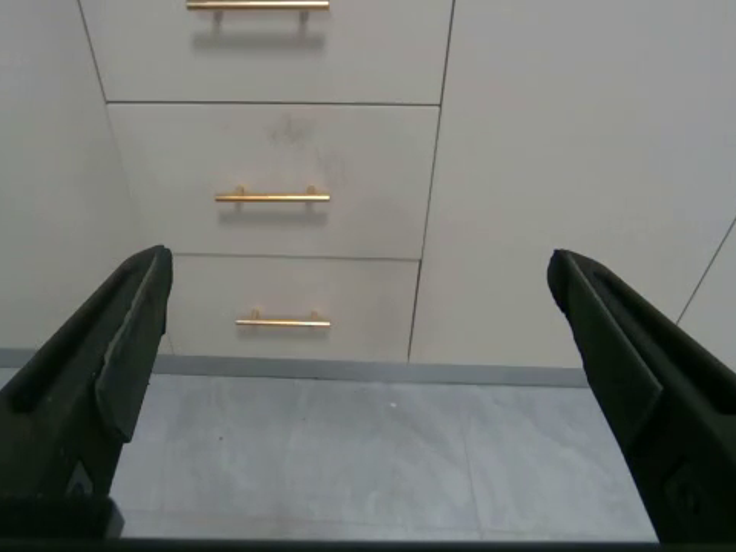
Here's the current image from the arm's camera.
1. Tell me which of the spot at [494, 236] and the spot at [325, 100] is more distant from the lens.
[A] the spot at [494, 236]
[B] the spot at [325, 100]
A
2. If you measured straight from the spot at [603, 460] to the spot at [282, 344] with a ruler, what would you get?
[A] 16 cm
[B] 38 cm
[C] 25 cm
[D] 58 cm
D
3. Is distance camera to the spot at [571, 115] smaller than 99 cm?
[A] Yes
[B] No
A
